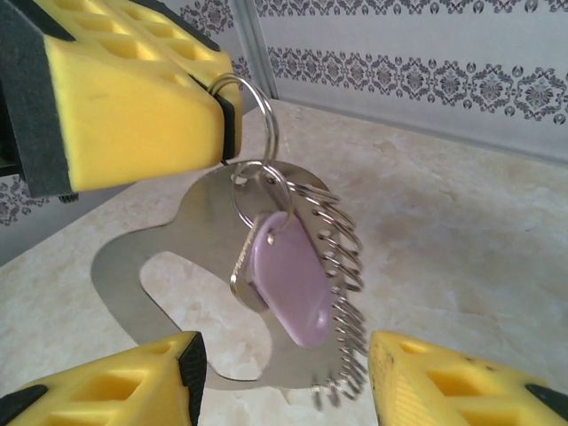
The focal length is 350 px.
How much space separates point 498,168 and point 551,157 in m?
0.081

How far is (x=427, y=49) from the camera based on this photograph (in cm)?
52.3

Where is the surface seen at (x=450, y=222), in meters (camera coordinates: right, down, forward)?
(0.202, 0.007, 0.422)

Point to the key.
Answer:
(293, 280)

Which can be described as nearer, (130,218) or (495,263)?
(495,263)

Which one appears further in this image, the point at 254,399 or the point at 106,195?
the point at 106,195

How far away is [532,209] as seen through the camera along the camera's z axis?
40.4cm

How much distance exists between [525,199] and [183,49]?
1.490 feet

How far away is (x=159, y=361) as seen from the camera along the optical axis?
2.87 inches

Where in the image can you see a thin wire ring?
(255,105)

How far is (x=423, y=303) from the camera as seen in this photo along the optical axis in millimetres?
353

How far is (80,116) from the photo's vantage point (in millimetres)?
76

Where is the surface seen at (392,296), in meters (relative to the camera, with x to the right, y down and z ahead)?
(0.114, 0.084, 0.367)

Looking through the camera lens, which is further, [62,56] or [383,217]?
[383,217]

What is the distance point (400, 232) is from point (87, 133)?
401 millimetres

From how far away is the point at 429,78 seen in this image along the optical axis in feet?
1.796

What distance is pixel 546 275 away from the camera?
341mm

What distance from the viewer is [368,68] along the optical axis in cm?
62.2

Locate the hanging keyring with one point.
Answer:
[177, 235]

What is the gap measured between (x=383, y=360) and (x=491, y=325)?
300mm
